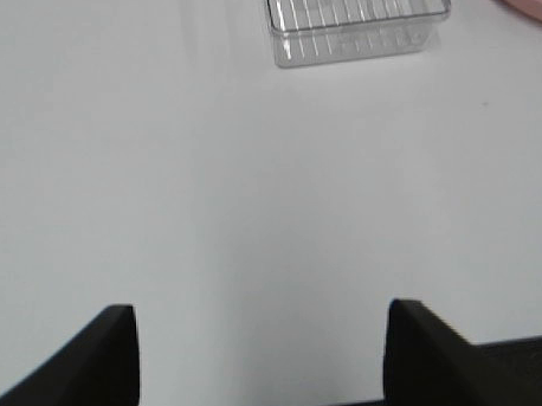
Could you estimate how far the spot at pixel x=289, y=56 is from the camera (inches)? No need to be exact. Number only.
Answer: 18
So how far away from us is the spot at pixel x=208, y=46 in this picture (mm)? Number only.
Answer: 465
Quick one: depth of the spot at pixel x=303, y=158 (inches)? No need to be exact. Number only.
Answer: 17
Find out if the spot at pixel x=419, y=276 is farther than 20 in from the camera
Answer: no
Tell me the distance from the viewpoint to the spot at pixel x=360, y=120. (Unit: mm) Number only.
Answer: 443
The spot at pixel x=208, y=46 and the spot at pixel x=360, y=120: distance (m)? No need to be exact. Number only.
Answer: 0.14
